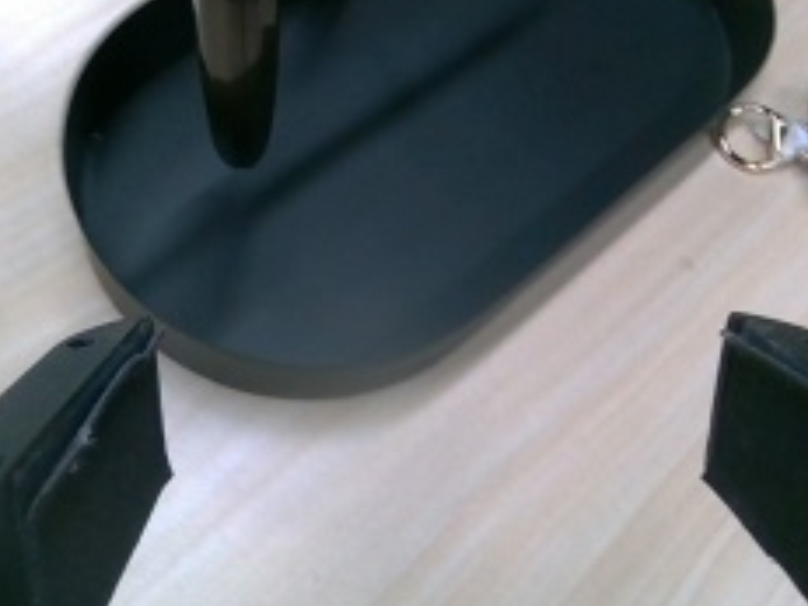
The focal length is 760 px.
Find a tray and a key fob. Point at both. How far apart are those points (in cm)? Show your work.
Tray: at (410, 117), depth: about 28.2 cm
Key fob: at (236, 26), depth: about 17.2 cm
Offset in the image plane: about 4.8 cm
Depth offset = 28.2 - 17.2 = 11.0 cm
Total distance = sqrt(offset in the image plane^2 + depth offset^2) = sqrt(4.8^2 + 11.0^2) = 12.0 cm
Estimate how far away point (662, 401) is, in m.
0.250
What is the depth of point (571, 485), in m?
0.233
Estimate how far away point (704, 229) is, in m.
0.283
